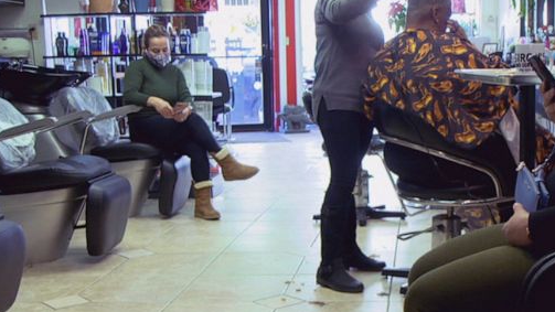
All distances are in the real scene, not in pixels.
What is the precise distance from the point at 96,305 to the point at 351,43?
1453 millimetres

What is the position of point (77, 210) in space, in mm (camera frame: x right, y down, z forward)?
(-958, 265, 3961)

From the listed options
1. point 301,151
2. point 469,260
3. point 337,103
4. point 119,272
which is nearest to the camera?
point 469,260

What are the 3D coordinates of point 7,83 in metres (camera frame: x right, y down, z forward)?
(-1.51, -0.41, 4.70)

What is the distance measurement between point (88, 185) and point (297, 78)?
727 centimetres

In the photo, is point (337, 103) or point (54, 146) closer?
point (337, 103)

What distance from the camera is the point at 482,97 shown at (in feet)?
8.41

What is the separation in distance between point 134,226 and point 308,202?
1.17m

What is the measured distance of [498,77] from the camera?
2160 millimetres

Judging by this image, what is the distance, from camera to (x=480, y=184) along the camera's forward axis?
2.59 metres

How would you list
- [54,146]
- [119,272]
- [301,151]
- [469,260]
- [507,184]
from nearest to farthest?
1. [469,260]
2. [507,184]
3. [119,272]
4. [54,146]
5. [301,151]

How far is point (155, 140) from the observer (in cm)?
505

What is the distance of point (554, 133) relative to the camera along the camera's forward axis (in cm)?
283

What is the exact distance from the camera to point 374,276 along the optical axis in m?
3.40

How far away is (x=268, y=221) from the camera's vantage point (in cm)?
476

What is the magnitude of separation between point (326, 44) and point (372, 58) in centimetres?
24

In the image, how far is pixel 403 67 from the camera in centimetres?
268

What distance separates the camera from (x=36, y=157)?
181 inches

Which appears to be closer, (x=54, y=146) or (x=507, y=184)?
(x=507, y=184)

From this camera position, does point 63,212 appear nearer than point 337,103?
No

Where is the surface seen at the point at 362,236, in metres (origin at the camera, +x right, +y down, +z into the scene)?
(0.46, 0.44, 4.23)

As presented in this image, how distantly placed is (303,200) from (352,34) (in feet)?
8.16

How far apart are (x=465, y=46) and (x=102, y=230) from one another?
2042mm
